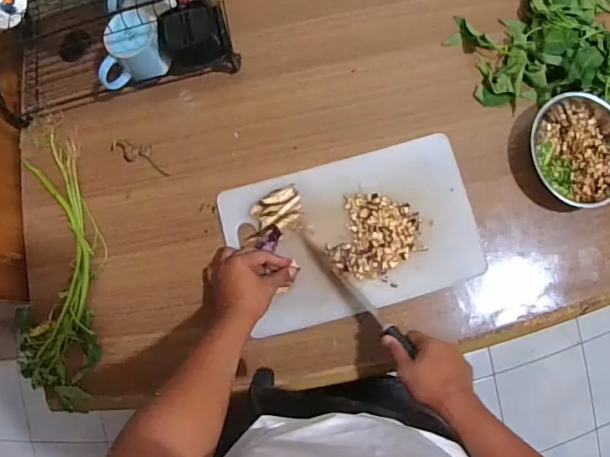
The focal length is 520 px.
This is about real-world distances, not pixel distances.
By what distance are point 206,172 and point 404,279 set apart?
344 millimetres

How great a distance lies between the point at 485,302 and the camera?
0.738 m

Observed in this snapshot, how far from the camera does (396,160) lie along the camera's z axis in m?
0.772

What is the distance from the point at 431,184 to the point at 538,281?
228 mm

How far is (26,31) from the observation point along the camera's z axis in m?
0.852

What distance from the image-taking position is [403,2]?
2.629 feet

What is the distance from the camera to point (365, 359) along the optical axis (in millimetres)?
743

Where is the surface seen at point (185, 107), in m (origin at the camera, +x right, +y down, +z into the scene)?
(-0.197, -0.196, 0.813)

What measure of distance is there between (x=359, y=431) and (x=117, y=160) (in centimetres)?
57.1

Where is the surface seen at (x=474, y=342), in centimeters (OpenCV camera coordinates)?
(25.0, 17.7, 72.9)

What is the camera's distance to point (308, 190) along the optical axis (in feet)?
2.539

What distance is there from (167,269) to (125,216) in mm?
111

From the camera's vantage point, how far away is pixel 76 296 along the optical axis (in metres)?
0.765

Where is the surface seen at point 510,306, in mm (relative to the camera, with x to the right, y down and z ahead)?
(310, 128, 734)

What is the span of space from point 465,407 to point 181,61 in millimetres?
682

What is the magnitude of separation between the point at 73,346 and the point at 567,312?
0.778m

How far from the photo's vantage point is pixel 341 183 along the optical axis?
30.51 inches

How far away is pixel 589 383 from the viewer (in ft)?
4.381
